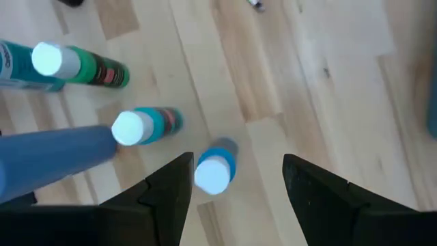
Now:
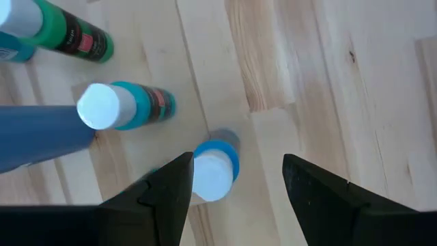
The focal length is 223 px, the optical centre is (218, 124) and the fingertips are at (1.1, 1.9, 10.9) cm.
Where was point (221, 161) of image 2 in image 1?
[220, 165]
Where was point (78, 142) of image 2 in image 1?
[105, 155]
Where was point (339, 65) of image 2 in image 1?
[316, 80]
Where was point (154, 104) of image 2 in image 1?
[167, 121]
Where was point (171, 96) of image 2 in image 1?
[178, 112]
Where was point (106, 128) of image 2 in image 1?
[133, 144]
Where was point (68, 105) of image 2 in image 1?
[94, 125]
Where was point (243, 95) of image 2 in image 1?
[238, 108]
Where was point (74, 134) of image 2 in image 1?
[101, 150]
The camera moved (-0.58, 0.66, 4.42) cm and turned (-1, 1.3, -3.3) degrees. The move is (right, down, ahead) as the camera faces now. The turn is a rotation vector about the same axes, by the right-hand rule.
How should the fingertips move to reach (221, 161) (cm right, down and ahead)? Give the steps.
Match in image 1: (220, 165)
Lens distortion: small
Without the rotation = (220, 165) rotated by (1, -1.3, 3.3) degrees = (213, 161)
Shift in x = 213 - 221 = -8 px, too small to triangulate
Depth by eye ≈ 12.5 cm
Right of the camera = (x - centre x) * depth / focal length = (221 - 218) * 12.5 / 223 = 0.2 cm
Down from the camera = (y - centre y) * depth / focal length = (161 - 124) * 12.5 / 223 = 2.1 cm
Offset = (right, down, depth) - fingertips = (0.2, 2.1, 12.5) - (1.1, 1.9, 10.9) = (-0.9, 0.2, 1.6) cm
Between the fingers? maybe
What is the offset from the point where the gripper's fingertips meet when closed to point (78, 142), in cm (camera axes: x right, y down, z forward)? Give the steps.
Match in image 1: (105, 155)
Lens distortion: small
Without the rotation = (105, 155) rotated by (1, -1.3, 3.3) degrees = (97, 145)
Shift in x = 97 - 78 = 19 px
Pixels from centre = 97 - 218 = -121 px
Depth = (focal length * move right - pixels from centre * move ahead) / shift = (223 * (-0.58) - (-121) * 4.42) / 19 = (-129.34 - (-534.82)) / 19 = 405.48 / 19 = 21.3 cm
Right of the camera ≈ -13.5 cm
Down from the camera ≈ 1.8 cm
Offset = (right, down, depth) - fingertips = (-13.5, 1.8, 21.3) - (1.1, 1.9, 10.9) = (-14.6, -0.1, 10.4) cm
Between the fingers? no
